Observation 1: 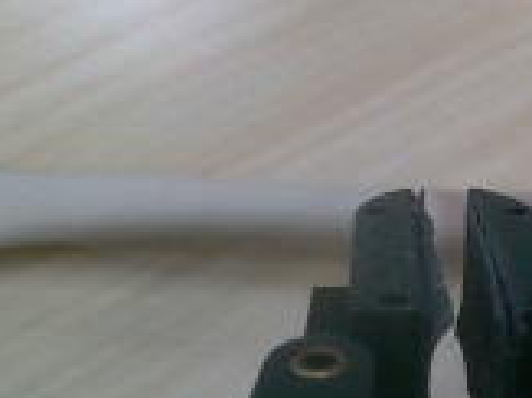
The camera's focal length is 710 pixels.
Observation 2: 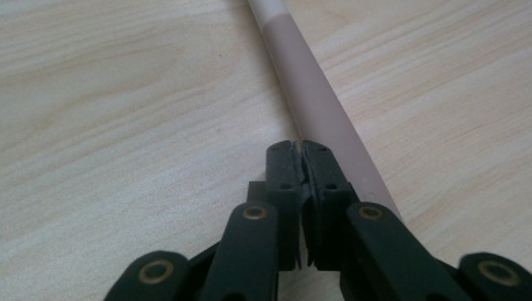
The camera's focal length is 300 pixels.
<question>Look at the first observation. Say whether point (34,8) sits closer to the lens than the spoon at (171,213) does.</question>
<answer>no</answer>
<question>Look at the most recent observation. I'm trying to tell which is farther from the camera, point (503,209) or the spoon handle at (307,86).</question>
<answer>point (503,209)</answer>
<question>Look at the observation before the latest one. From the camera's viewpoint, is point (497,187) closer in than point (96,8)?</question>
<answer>yes</answer>
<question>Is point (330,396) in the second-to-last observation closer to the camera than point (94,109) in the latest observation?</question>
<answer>yes</answer>
